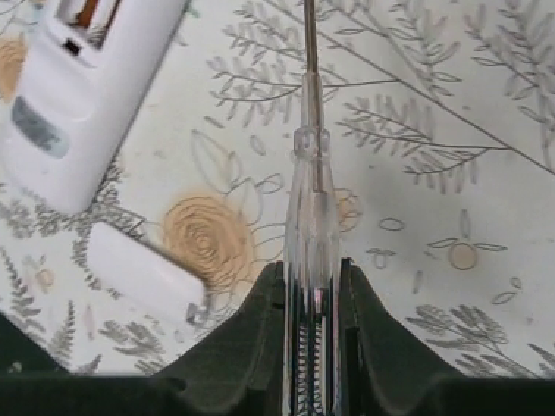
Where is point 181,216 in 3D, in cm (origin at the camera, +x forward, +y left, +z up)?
(22.9, 3.7, -0.3)

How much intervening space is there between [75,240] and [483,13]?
188 millimetres

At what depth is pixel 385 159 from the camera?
0.187 m

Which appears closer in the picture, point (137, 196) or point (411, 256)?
point (411, 256)

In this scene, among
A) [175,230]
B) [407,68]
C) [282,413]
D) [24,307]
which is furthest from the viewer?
[24,307]

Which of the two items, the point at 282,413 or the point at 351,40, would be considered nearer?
the point at 282,413

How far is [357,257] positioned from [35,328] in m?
0.170

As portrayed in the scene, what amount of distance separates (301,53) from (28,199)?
5.73 inches

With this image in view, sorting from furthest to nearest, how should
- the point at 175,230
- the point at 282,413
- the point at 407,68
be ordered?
1. the point at 175,230
2. the point at 407,68
3. the point at 282,413

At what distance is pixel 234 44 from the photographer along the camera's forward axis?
0.199 metres

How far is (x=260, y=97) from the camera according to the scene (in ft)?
0.656

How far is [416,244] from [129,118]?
0.116m

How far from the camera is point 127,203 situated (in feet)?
0.784

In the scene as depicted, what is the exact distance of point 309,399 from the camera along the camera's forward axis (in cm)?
11.0

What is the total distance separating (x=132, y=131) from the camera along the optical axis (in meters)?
0.228

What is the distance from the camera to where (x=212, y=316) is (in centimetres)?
23.6

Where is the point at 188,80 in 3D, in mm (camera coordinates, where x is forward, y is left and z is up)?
(210, 32, 46)

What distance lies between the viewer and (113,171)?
9.34 inches

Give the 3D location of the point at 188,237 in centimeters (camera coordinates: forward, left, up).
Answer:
(23.0, 3.4, -1.1)

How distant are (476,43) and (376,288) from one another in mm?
88

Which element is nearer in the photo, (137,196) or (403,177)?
(403,177)

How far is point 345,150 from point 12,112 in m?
0.126

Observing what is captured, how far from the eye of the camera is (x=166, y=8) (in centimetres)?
19.4
